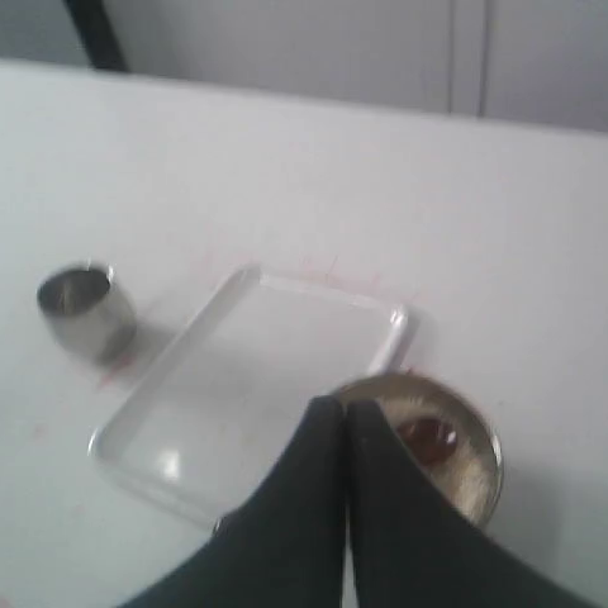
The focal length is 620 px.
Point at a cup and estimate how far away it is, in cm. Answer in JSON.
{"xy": [88, 308], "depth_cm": 55.4}
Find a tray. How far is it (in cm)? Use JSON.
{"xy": [245, 386], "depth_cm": 56.1}
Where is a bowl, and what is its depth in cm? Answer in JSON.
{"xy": [481, 446], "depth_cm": 44.4}
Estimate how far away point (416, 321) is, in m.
0.604
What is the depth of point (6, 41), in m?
1.479
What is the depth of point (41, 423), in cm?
54.7
